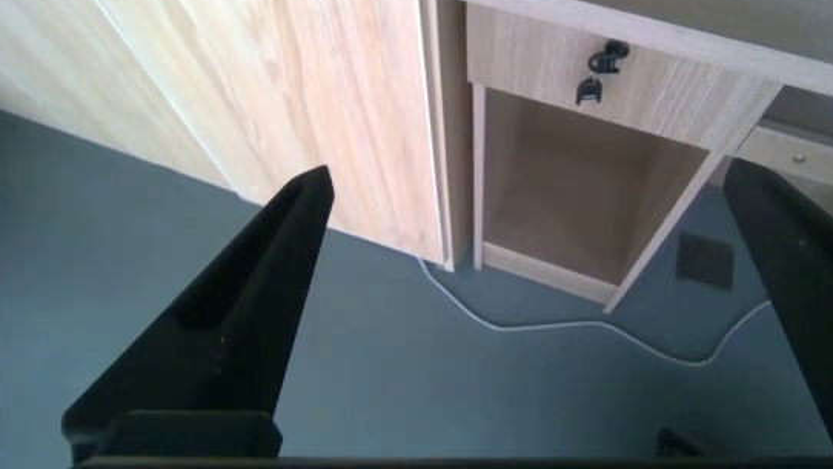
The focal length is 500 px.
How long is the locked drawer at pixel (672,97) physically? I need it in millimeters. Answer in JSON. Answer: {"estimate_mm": 292}
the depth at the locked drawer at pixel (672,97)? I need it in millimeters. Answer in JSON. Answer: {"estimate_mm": 489}
